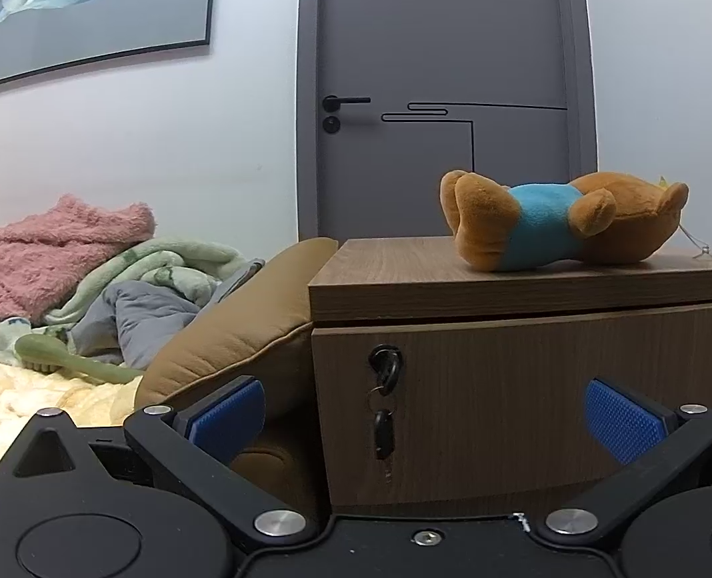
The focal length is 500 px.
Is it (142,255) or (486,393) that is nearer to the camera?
(486,393)

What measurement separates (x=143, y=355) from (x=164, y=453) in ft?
1.97

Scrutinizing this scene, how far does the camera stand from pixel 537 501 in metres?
0.35

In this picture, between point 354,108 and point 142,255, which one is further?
point 354,108

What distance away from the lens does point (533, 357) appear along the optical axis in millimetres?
322

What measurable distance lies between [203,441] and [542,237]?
28.3 centimetres

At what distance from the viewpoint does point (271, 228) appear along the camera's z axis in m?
1.41

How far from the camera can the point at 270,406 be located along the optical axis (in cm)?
34.1

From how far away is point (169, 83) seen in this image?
4.315 feet

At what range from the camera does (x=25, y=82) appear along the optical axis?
4.186 ft

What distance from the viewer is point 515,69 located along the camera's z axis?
138.8 centimetres

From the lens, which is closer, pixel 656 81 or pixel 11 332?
pixel 11 332

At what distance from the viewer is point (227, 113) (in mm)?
1343

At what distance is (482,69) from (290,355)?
1344 mm

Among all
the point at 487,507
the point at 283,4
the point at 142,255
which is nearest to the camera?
the point at 487,507

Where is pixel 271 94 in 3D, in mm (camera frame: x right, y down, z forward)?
(-257, -550, 1338)

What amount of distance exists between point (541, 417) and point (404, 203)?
1.18 m

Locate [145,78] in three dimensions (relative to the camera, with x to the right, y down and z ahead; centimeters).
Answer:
(-65.7, -61.1, 130.7)

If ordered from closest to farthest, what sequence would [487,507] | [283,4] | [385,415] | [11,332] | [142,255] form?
[385,415] → [487,507] → [11,332] → [142,255] → [283,4]

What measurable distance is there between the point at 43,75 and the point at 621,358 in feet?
5.64

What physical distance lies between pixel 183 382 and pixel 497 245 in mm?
239

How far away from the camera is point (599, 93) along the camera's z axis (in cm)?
130.4

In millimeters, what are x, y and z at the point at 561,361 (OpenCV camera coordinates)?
(140, 52, 321)
